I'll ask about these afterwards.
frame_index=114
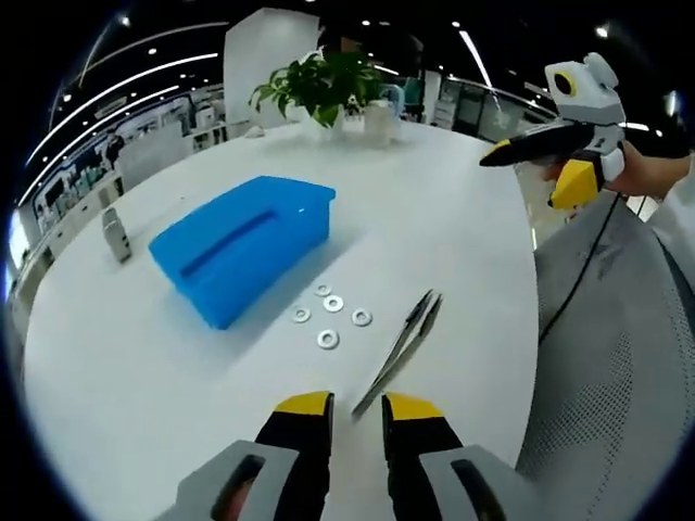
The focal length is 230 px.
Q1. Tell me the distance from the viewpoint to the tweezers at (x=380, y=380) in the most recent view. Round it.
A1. 14cm

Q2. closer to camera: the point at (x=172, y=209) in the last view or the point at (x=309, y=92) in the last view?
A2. the point at (x=172, y=209) in the last view

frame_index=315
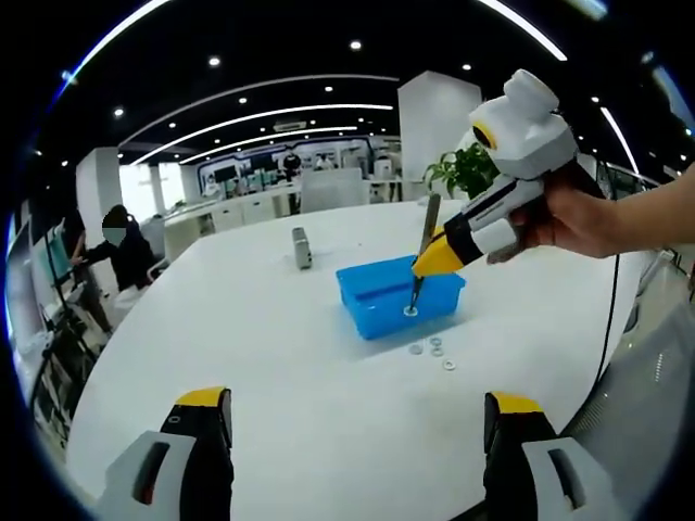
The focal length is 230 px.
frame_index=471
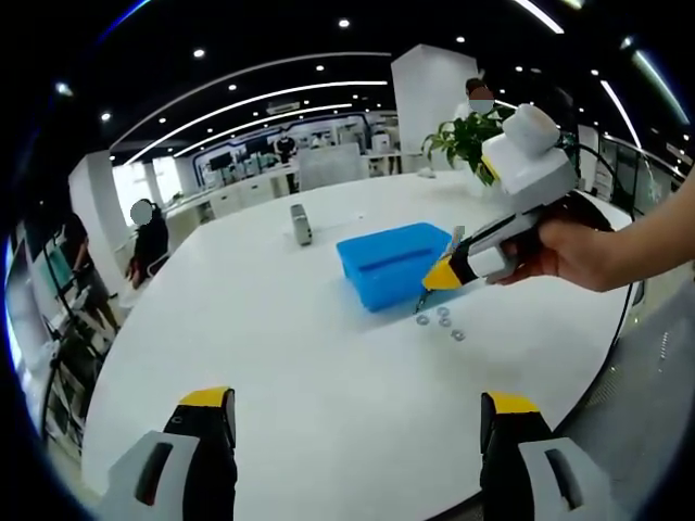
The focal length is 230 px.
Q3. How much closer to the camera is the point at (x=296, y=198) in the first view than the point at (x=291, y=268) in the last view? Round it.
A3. 17cm

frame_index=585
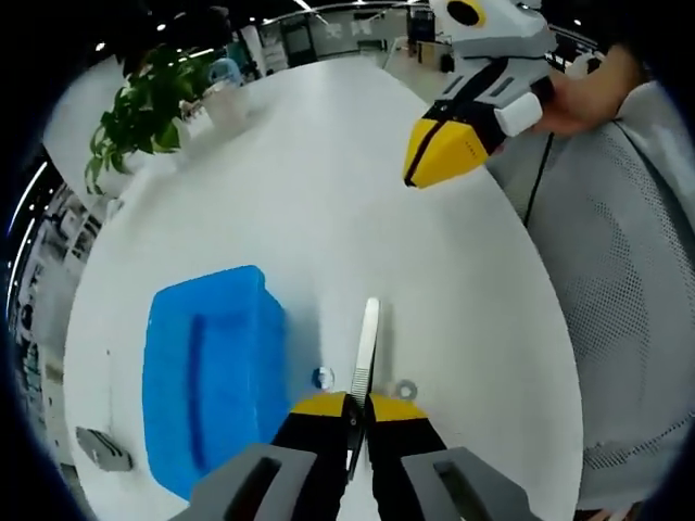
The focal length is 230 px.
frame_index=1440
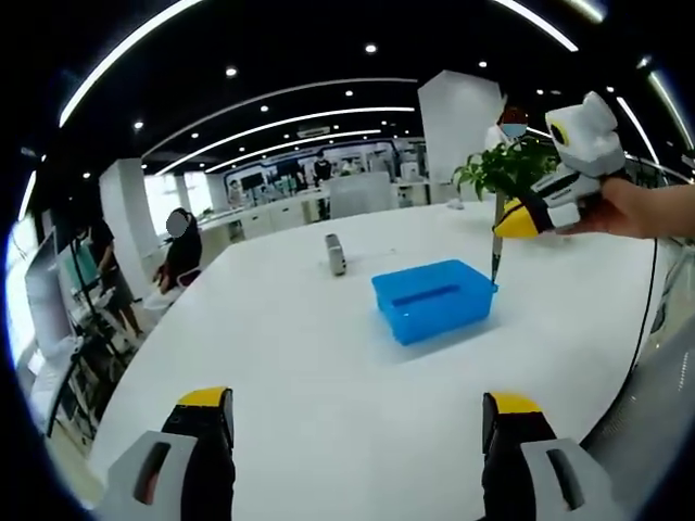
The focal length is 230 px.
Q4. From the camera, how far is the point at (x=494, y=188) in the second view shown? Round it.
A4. 17cm

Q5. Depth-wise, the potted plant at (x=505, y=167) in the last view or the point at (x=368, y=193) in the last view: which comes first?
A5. the potted plant at (x=505, y=167) in the last view

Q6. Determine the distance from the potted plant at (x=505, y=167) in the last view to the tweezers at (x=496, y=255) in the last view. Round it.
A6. 52cm

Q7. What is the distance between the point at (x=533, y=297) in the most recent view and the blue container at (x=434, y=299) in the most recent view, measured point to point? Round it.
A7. 20cm

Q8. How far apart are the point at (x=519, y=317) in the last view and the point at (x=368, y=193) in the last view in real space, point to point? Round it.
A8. 154cm

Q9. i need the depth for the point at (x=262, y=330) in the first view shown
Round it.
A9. 16cm

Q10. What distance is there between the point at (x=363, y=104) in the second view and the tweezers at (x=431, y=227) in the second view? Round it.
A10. 507cm

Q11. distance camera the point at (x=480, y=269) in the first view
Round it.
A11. 22cm

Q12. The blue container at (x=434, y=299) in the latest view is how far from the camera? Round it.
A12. 38cm

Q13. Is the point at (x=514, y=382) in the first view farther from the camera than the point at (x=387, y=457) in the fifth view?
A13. nope

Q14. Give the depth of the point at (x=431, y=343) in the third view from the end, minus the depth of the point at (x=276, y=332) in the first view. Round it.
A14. 8cm

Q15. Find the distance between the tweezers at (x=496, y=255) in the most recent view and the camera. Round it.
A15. 23cm

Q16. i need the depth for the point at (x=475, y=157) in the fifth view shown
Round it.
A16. 64cm

